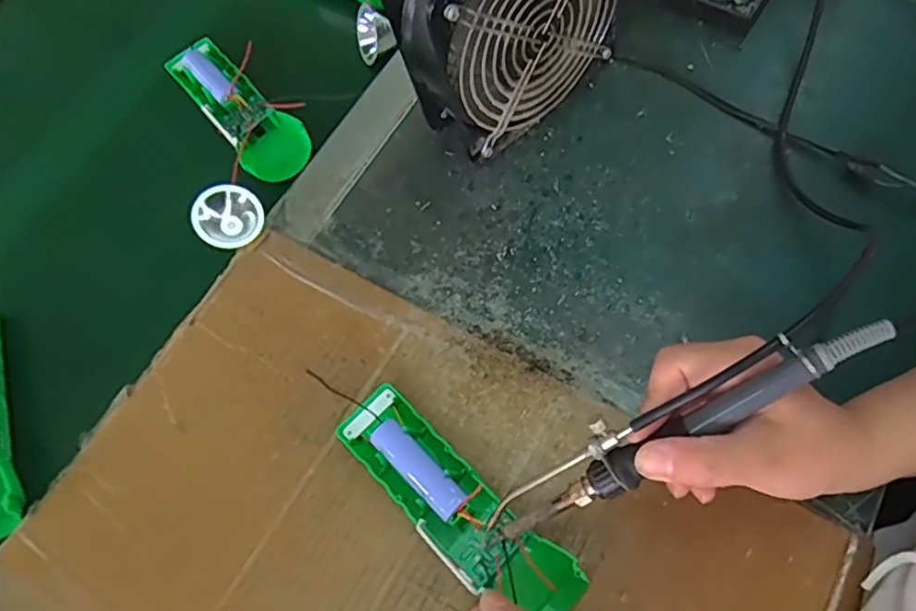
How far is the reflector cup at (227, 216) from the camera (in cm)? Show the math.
Edge pixels: (189, 216), (264, 216)
Real size across the view ~ 5.2 cm
Apparent size = 264 - 189 = 75 px
Focal length ~ 630 px
Depth = focal length * real size / apparent size = 630 * 5.2 / 75 = 43.7 cm
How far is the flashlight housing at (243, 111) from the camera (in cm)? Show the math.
Edge pixels: (191, 44), (294, 177)
Real size across the view ~ 12.4 cm
Apparent size = sqrt((294 - 191)**2 + (177 - 44)**2) = 168 px
Depth = focal length * real size / apparent size = 630 * 12.4 / 168 = 46.5 cm
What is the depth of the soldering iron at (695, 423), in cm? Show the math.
Edge pixels: (494, 538), (894, 323)
Real size across the view ~ 20.3 cm
Apparent size = sqrt((894 - 494)**2 + (538 - 323)**2) = 454 px
Depth = focal length * real size / apparent size = 630 * 20.3 / 454 = 28.2 cm
